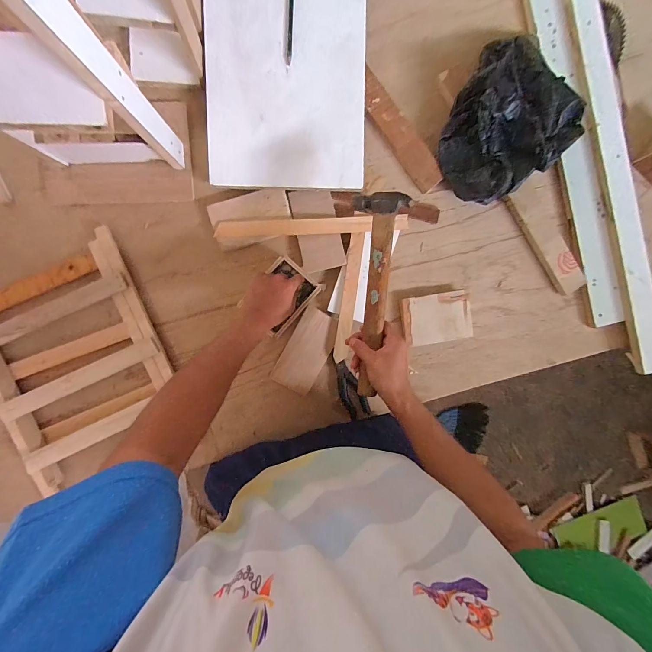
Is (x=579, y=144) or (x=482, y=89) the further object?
(x=579, y=144)

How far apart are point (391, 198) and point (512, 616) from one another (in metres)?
0.460

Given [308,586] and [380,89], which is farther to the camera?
[380,89]

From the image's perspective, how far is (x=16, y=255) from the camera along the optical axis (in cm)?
59.0

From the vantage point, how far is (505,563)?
0.775 feet

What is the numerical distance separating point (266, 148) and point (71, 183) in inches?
14.63

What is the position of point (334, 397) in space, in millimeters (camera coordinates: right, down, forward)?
(18, 142, 643)

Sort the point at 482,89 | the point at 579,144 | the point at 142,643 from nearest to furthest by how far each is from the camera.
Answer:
the point at 142,643
the point at 482,89
the point at 579,144

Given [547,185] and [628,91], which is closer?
[547,185]

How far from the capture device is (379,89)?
61.2 cm

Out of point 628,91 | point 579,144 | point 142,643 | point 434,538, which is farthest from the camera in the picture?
point 628,91

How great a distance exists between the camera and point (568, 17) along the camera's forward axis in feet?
2.051

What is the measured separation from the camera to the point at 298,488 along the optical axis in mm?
366

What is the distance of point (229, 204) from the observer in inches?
23.46

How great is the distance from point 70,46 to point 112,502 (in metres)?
0.429

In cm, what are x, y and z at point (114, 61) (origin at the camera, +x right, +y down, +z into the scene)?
(-25.6, -32.0, 38.9)

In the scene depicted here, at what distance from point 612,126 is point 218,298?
2.736 feet

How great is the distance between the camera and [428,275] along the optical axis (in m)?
0.649

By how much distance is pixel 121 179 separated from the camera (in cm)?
60.7

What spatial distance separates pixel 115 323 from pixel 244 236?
0.943ft

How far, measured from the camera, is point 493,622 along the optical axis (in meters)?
0.199

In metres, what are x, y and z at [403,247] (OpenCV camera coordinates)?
(0.152, -0.154, 0.634)

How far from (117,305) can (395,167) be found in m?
0.582
